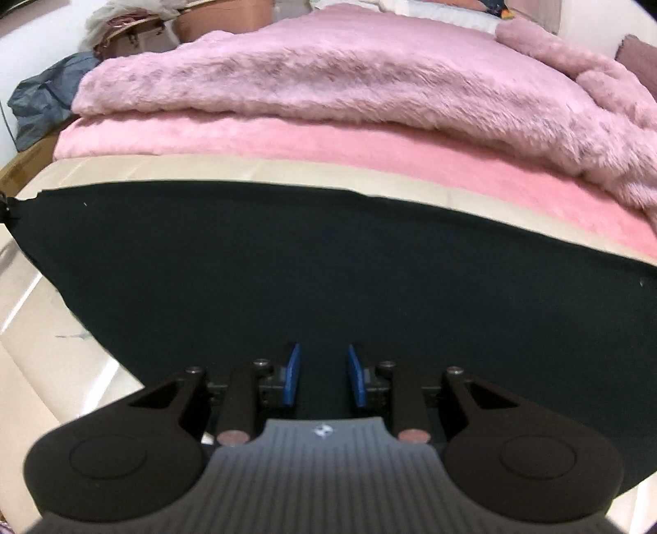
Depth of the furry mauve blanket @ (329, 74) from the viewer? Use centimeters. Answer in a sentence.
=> Along the camera's viewing axis, the furry mauve blanket @ (329, 74) is 32.0 cm out.
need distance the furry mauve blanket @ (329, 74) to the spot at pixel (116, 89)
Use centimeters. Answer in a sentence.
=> The direct distance between the furry mauve blanket @ (329, 74) and the spot at pixel (116, 89) works out to 39.7 cm.
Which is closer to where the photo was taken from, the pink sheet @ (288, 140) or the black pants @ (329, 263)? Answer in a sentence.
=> Comparing the pink sheet @ (288, 140) and the black pants @ (329, 263), the smaller distance from the camera belongs to the black pants.
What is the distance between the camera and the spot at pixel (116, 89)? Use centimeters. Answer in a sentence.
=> By my estimate, the spot at pixel (116, 89) is 38.1 cm from the camera.
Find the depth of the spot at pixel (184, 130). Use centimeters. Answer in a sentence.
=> The spot at pixel (184, 130) sits 38.5 cm from the camera.
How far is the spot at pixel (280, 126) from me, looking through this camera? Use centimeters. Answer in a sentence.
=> The camera sees the spot at pixel (280, 126) at a depth of 35.7 cm.
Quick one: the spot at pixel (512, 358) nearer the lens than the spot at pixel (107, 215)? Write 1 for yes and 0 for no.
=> 1
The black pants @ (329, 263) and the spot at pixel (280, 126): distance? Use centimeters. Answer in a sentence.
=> A string stretched from the black pants @ (329, 263) to the spot at pixel (280, 126) would measure 24.0 cm.
